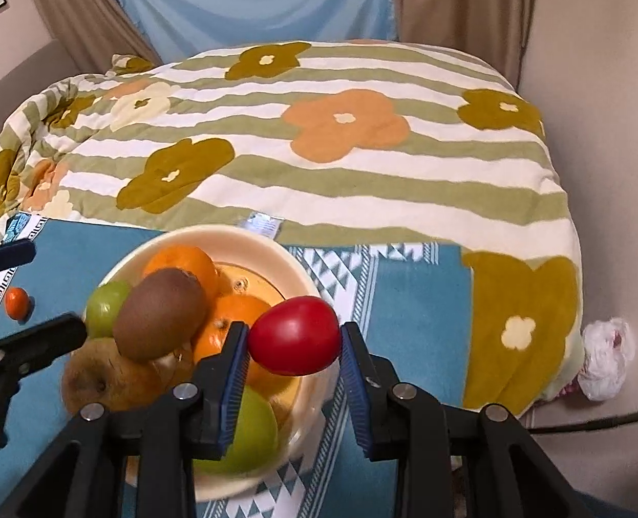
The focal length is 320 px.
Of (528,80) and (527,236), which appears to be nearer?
(527,236)

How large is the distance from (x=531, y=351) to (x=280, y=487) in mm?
363

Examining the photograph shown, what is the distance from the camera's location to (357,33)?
109.3cm

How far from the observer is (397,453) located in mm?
69

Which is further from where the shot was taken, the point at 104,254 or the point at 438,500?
the point at 104,254

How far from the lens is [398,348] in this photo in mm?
198

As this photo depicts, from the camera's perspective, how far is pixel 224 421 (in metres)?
0.069

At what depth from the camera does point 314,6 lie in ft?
3.309

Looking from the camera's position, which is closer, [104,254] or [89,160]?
[104,254]

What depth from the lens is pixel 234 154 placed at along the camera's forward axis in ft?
2.034

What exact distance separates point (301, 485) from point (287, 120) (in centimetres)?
68.3

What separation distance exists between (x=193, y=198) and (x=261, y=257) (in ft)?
1.287

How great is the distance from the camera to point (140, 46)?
1.141m

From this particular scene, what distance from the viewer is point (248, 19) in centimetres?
107.7

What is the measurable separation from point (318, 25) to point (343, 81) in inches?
25.54

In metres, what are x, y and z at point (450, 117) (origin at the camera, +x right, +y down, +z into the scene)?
(0.306, -0.318, 0.620)

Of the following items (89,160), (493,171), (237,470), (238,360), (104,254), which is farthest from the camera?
(89,160)

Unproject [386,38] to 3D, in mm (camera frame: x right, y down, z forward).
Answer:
(315, -948, 1095)

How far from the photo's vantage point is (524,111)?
58.9cm

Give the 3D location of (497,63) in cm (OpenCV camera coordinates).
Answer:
(72.4, -75.2, 90.4)

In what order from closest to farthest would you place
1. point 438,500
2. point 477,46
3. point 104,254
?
point 438,500
point 104,254
point 477,46

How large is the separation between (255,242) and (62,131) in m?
1.162

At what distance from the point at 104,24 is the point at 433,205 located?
174.6 centimetres
